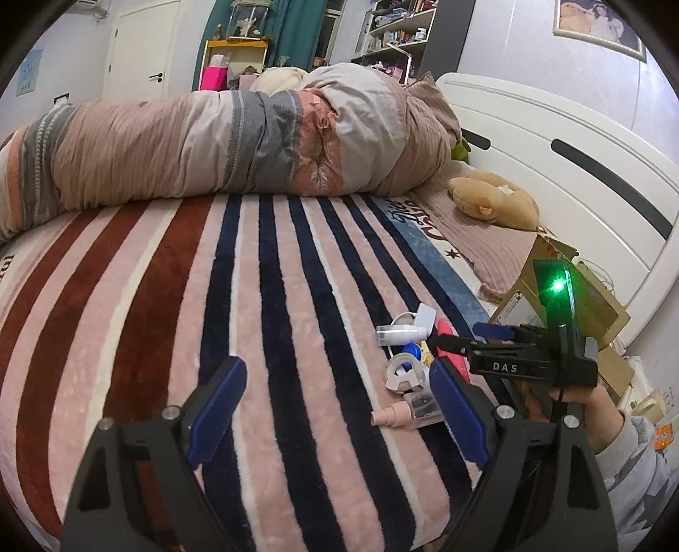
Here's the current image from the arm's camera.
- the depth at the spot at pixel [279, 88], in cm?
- 137.3cm
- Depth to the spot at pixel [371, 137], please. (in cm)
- 50.0cm
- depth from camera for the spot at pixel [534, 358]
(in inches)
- 6.4in
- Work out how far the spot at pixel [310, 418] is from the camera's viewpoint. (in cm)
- 22.0cm
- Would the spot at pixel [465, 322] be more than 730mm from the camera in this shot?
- No
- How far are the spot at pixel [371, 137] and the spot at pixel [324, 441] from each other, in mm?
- 559mm
